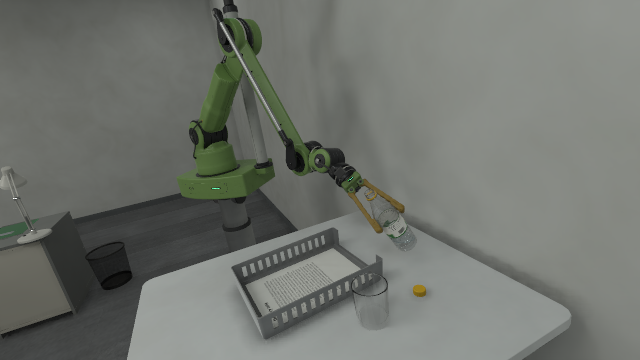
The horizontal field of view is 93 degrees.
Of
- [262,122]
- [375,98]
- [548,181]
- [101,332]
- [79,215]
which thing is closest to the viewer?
[548,181]

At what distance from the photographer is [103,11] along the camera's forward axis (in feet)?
11.795

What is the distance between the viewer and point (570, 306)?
0.673 meters

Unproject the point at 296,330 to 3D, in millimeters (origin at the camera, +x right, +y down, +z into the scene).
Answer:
(-53, 340, 690)

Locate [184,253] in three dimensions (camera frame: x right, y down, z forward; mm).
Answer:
(-1220, 662, 2750)

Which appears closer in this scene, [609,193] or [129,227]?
[609,193]

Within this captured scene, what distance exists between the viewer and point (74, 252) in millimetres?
2321

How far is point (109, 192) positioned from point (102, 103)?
1.140 meters

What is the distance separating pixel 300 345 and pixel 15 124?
457.8 centimetres

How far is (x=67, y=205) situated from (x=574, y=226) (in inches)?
194.33

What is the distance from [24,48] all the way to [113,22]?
0.951m

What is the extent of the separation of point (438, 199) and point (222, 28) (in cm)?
85.7

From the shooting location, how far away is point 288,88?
200.8 cm

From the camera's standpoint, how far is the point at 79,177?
3.853m

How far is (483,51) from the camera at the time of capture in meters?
0.711

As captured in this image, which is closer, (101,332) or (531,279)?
(531,279)

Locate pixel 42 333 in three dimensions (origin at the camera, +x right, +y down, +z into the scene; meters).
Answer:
(-1.791, 0.991, 1.972)

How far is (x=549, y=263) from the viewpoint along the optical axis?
0.693 m

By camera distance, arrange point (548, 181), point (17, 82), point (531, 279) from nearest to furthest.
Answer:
point (548, 181) → point (531, 279) → point (17, 82)

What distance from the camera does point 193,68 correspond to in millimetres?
4102

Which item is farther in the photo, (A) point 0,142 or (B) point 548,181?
(A) point 0,142

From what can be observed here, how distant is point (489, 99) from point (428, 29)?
0.271 meters

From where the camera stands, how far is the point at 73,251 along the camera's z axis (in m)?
2.309
